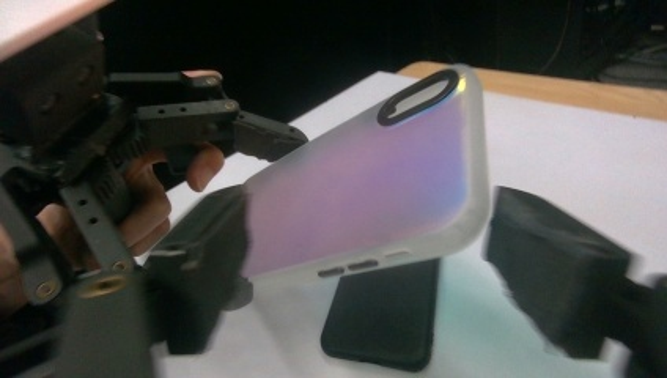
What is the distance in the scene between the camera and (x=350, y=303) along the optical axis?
0.860 ft

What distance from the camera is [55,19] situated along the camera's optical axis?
0.12m

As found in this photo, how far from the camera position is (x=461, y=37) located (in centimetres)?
142.6

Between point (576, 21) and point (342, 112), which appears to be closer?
point (342, 112)

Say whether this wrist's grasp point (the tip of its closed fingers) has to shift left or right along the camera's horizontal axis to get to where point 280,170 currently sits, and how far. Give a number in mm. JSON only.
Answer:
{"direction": "left", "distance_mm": 34}

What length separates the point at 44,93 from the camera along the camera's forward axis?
13.4 centimetres

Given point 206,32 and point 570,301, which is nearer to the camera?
point 570,301

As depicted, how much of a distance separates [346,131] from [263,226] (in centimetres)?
5.4

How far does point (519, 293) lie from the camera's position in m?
0.08

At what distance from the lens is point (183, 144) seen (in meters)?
0.18

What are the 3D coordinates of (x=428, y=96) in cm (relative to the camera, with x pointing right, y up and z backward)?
(3.3, 3.1, -11.6)

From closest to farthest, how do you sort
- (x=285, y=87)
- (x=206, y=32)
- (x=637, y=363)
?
(x=637, y=363) → (x=206, y=32) → (x=285, y=87)

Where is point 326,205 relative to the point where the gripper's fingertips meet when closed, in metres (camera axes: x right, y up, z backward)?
(-0.011, 0.001, -0.008)

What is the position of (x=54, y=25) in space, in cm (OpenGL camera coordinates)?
(-9.8, 5.7, -11.9)

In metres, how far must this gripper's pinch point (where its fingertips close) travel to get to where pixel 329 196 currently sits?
0.01

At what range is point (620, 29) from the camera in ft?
4.93

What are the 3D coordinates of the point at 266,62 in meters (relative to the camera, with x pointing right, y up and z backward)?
(-0.212, 0.405, -1.097)

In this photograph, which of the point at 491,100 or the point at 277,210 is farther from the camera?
the point at 491,100

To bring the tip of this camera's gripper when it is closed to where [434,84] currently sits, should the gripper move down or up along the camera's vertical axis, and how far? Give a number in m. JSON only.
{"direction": "up", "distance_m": 0.043}

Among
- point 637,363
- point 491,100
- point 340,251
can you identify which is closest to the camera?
point 637,363

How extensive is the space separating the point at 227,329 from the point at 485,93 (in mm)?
427

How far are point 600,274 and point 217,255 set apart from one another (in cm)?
7.7

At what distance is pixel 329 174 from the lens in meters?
0.13

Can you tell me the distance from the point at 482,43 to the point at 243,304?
155.1cm

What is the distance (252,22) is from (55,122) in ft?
3.32

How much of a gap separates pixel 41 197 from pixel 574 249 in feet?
0.60

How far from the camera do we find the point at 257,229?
148 mm
